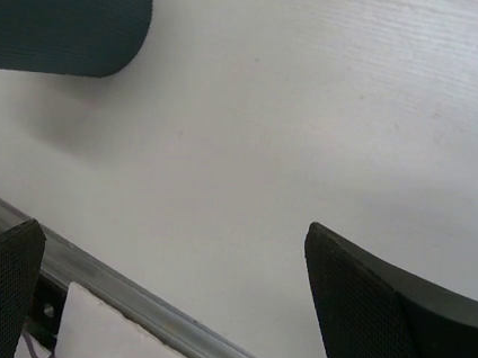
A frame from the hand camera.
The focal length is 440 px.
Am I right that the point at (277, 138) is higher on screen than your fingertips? Yes.
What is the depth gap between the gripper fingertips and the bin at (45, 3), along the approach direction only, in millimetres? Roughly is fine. Approx. 288 millimeters.
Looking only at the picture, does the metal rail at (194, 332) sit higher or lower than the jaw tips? In the picture, the metal rail at (194, 332) appears lower than the jaw tips.
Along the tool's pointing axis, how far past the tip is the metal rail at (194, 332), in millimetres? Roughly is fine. Around 108 millimeters forward.
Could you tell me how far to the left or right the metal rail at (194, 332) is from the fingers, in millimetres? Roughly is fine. Just about 9 millimeters right.
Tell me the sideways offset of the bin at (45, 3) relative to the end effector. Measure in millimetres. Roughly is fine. Best guess: 127 millimeters left.
